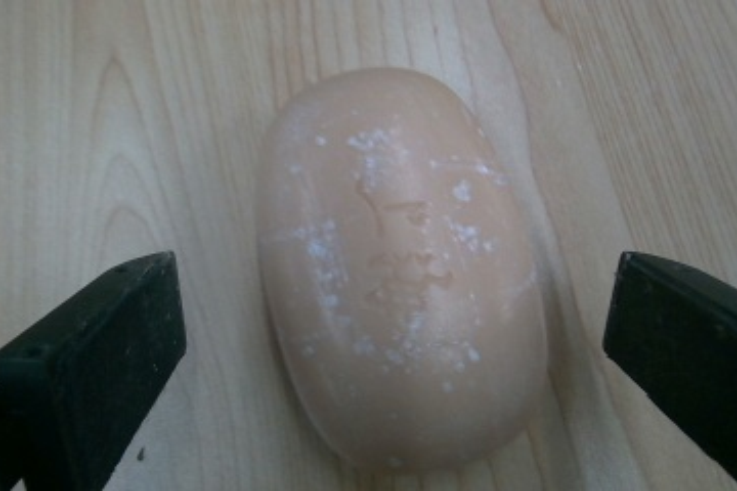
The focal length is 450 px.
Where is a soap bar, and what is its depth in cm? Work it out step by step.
Pixel: (396, 260)
Endpoints: (269, 302), (526, 238)
Apparent span = √((526 - 269)² + (302 - 238)²) = 265 px
Actual span ≈ 5.6 cm
Distance from the camera = focal length × actual span / apparent span = 450 × 5.6 / 265 = 9.5 cm
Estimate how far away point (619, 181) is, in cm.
11.7
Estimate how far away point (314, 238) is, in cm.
9.0
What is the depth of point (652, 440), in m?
0.10
